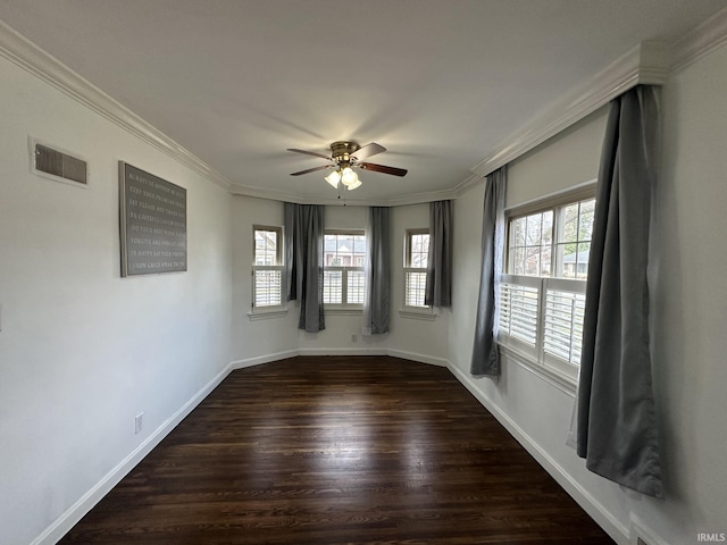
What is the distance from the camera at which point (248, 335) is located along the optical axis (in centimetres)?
427

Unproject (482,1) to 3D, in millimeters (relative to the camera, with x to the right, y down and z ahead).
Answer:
(455, -1039, 1152)

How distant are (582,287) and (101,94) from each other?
323 cm

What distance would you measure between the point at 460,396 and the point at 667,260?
256 centimetres

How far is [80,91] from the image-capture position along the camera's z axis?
1.70 meters

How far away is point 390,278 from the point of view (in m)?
4.85

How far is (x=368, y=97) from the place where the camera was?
182cm

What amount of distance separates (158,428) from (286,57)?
2915mm

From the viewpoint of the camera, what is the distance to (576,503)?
6.37 ft

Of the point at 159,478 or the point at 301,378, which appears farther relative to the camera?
the point at 301,378

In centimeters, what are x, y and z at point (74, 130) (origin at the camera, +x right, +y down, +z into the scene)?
(-166, -82, 173)

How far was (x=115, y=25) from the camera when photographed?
1.30 m

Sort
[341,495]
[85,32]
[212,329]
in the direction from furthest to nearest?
[212,329] > [341,495] > [85,32]

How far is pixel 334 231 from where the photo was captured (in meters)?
4.88

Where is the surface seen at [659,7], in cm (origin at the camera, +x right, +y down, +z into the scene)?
(116, -104, 118)

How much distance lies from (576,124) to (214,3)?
213 cm

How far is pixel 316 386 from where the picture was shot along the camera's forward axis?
12.2ft

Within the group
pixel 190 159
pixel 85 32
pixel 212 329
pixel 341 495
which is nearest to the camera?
pixel 85 32

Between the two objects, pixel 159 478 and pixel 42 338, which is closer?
pixel 42 338

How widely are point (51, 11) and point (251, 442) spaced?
2.86 m

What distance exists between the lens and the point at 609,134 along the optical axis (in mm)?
1582

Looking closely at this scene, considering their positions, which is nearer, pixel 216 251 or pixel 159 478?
pixel 159 478

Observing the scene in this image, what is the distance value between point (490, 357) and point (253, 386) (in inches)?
108
